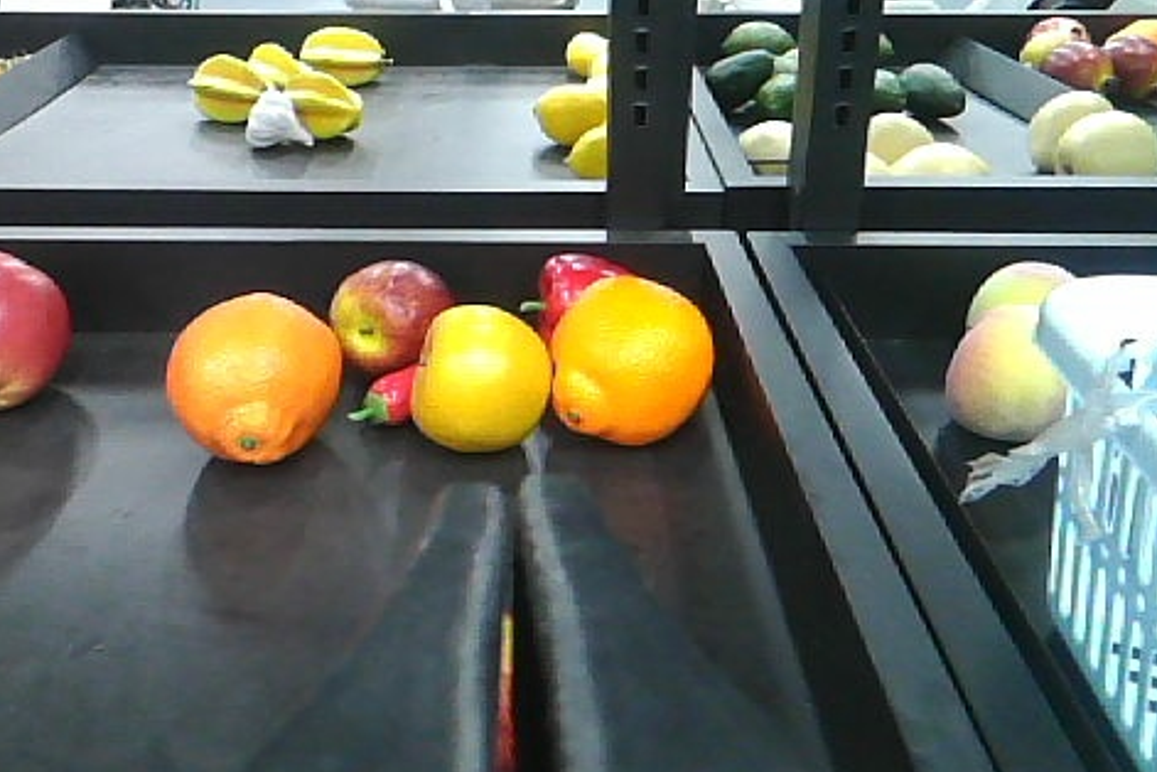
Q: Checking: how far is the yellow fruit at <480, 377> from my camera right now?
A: around 65.7 cm
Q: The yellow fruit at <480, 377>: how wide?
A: around 7.4 cm
